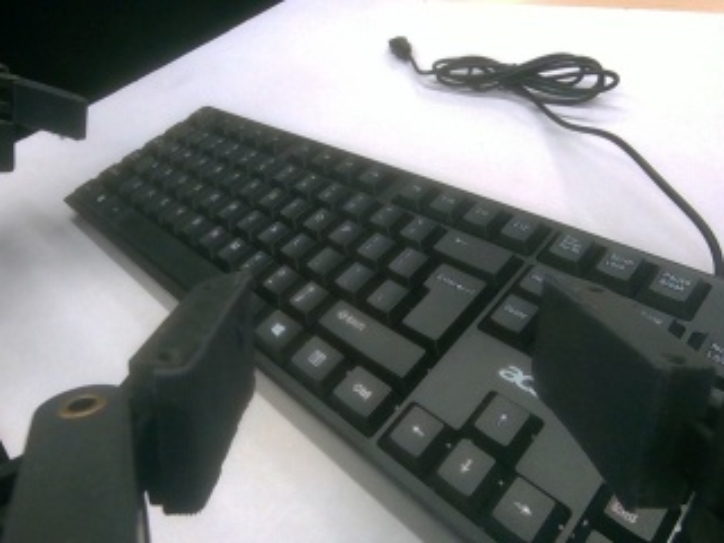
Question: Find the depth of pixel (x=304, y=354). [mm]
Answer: 190 mm

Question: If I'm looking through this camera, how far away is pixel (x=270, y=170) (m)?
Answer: 0.287 m

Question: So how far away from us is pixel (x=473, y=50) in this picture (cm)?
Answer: 39.9 cm

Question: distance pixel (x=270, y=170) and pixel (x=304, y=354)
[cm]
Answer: 13.6 cm

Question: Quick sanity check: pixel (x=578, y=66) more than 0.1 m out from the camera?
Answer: Yes

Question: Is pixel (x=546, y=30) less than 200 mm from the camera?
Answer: No

